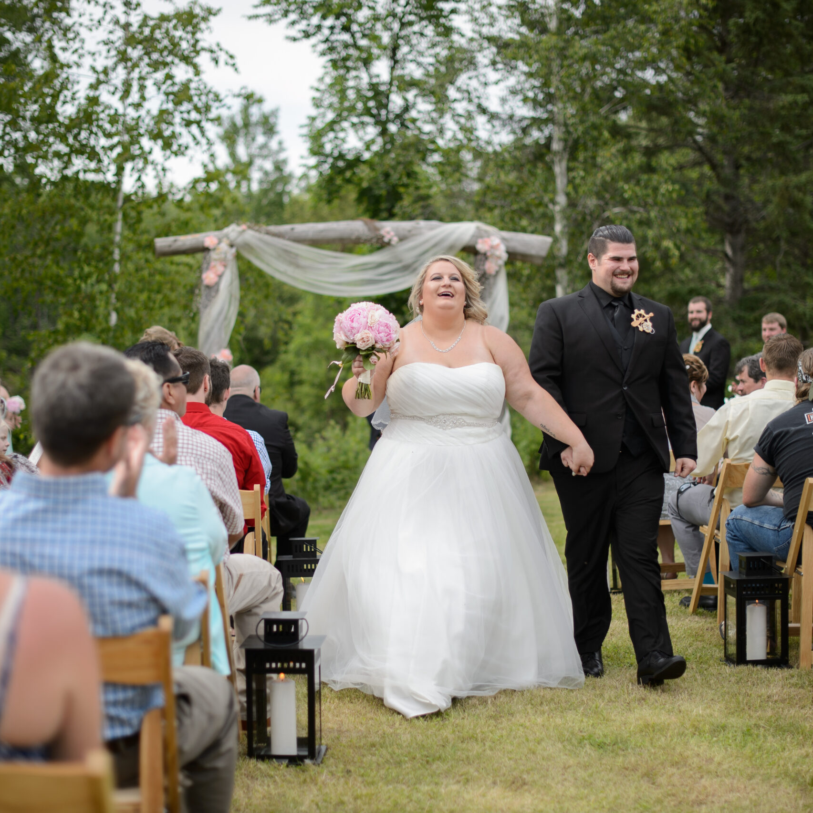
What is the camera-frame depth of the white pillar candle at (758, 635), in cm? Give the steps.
Opposite edges: (756, 601), (756, 660)
Real span parallel to the image plane ~ 30.9 cm
Span in the image = 660 - 601 = 59 px
Focal length ~ 960 px
Depth = focal length * real span / span in the image = 960 * 30.9 / 59 = 502.8 cm
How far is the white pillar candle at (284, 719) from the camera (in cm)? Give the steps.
Opposite edges: (282, 673), (283, 755)
Real span parallel to the image plane ~ 32.1 cm
Span in the image = sqrt((283 - 282)**2 + (755 - 673)**2) = 82 px
Depth = focal length * real span / span in the image = 960 * 32.1 / 82 = 375.8 cm
